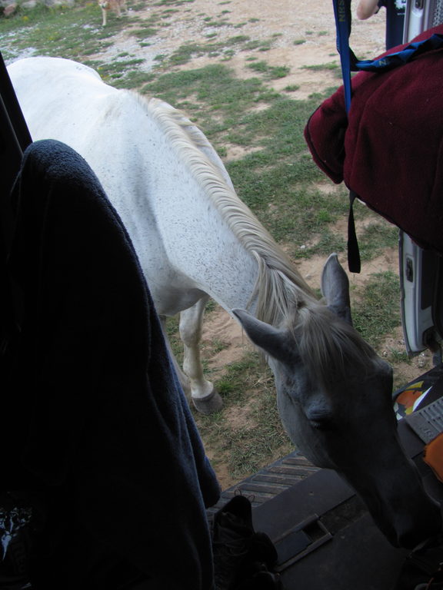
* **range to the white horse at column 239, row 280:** 1.599 m
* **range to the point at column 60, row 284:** 1.105 m
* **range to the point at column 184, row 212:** 1.739 m
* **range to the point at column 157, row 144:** 1.874 m
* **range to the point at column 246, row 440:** 2.205 m
